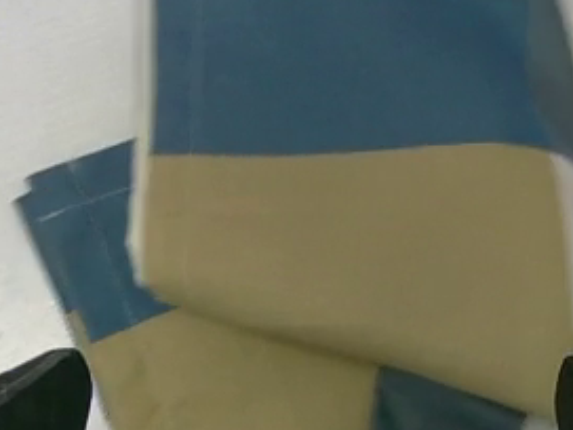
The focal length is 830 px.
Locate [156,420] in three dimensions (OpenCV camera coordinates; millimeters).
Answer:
(-55, 88, 350)

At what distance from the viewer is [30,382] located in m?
0.127

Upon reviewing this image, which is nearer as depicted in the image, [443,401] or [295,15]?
[443,401]

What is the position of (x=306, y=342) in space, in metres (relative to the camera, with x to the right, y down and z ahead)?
(0.009, 0.055, 0.355)

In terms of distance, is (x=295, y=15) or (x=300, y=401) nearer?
(x=300, y=401)

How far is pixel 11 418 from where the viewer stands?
0.391ft

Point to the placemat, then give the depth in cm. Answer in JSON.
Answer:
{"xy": [357, 232], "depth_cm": 36.2}

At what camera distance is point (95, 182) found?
368 mm

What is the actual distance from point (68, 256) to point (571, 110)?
233 mm

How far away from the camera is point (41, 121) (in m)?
0.373

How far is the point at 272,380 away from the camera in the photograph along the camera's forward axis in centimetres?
35.2

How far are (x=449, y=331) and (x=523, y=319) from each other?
3.3 cm

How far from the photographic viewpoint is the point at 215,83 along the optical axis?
37.2cm

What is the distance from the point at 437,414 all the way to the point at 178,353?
114 mm

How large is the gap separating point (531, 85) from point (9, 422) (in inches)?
11.96

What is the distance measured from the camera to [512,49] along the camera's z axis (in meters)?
0.370

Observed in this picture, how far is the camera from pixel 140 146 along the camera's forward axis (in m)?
0.370
